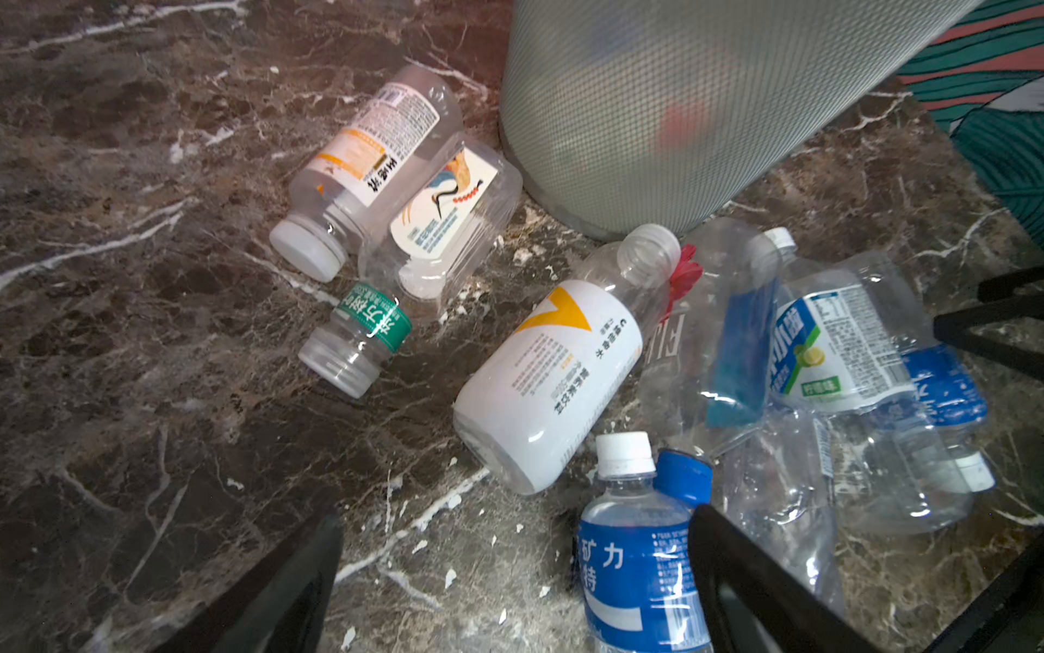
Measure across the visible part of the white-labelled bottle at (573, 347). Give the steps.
True span ≈ 6.1 cm
Edges: (529, 316), (621, 381)
Span in pixels = √((621 - 529)² + (381 - 316)²) = 113 px
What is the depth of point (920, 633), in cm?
24.7
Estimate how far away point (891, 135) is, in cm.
44.4
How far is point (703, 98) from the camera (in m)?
0.193
